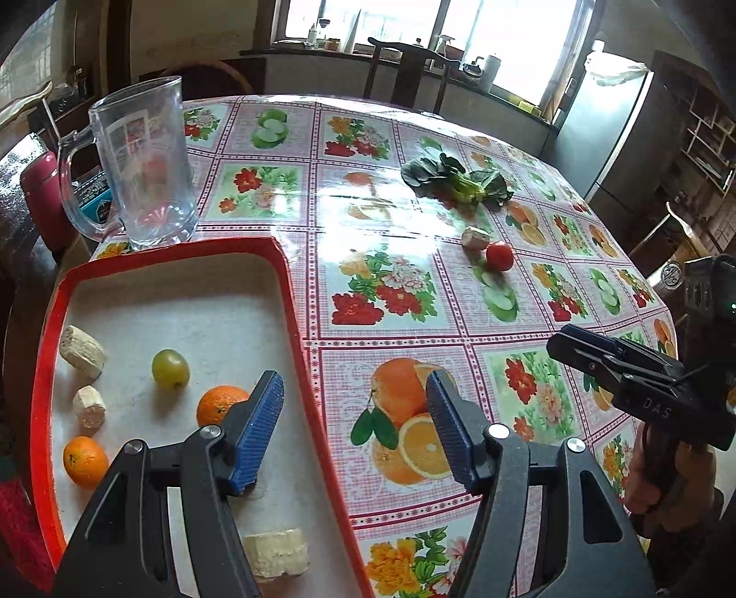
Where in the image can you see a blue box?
(96, 204)

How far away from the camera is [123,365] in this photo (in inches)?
5.72

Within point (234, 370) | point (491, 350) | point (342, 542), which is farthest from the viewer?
point (491, 350)

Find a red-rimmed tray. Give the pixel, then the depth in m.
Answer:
(290,317), 0.178 m

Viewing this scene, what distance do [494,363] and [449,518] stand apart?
0.420 feet

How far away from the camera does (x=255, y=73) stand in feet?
3.298

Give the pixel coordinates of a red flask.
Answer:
[39,197]

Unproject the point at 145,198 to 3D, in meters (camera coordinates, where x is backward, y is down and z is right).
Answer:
(-0.173, -0.084, -0.170)

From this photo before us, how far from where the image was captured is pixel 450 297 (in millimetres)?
241

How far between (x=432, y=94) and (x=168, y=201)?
4.944 feet

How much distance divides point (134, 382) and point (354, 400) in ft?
0.493

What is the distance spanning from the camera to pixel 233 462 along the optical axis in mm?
64

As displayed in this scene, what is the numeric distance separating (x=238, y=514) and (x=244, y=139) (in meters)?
0.385

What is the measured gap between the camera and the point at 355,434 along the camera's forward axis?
15.9 cm

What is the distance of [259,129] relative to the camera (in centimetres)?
31.2

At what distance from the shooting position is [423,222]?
0.974 ft

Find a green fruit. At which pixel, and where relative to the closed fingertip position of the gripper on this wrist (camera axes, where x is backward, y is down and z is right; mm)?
(169,369), offset (-6, 5, -107)

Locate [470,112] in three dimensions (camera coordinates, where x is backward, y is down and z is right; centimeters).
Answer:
(-120.6, -104.5, 64.3)

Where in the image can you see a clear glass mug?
(140, 169)

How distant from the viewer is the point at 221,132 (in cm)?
29.4

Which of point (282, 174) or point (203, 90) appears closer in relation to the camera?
point (282, 174)

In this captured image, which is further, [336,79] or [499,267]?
[336,79]
